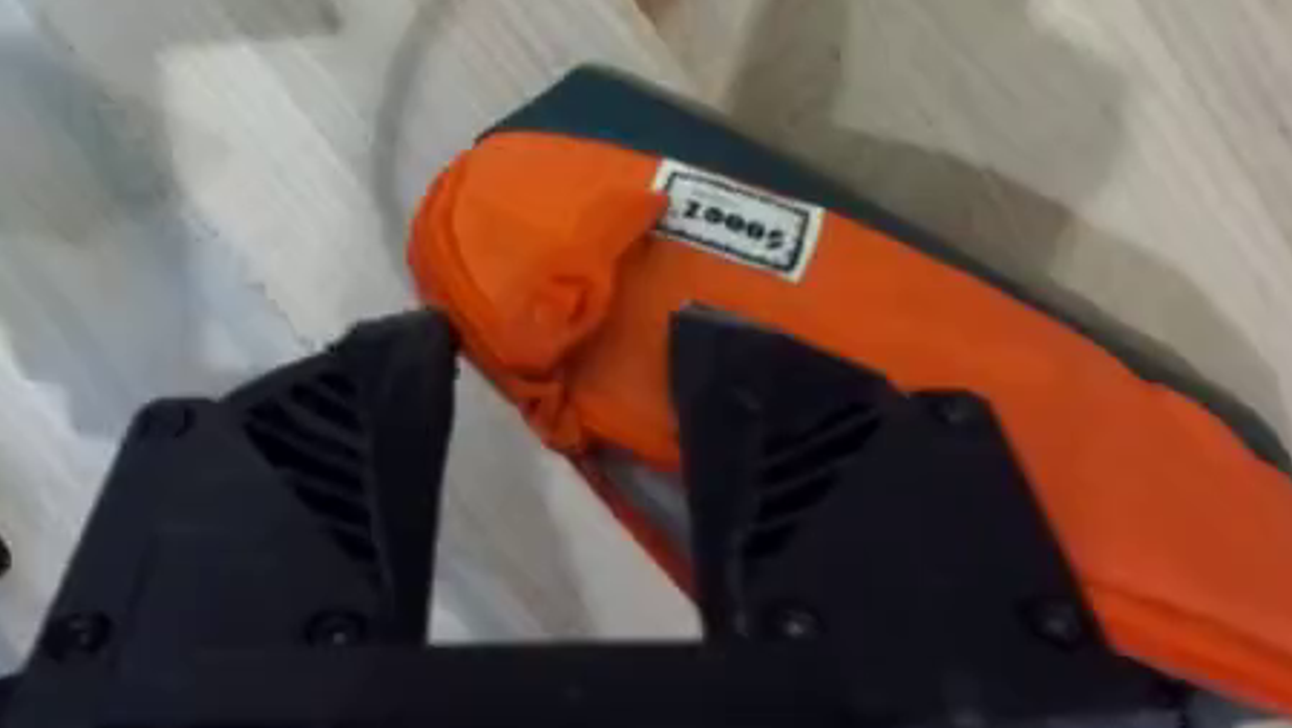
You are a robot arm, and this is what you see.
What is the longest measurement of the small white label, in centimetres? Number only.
3.2
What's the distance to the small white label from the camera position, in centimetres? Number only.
23.1
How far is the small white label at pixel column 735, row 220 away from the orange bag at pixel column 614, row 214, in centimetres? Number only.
2.7
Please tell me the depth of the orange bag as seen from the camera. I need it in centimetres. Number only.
22.7
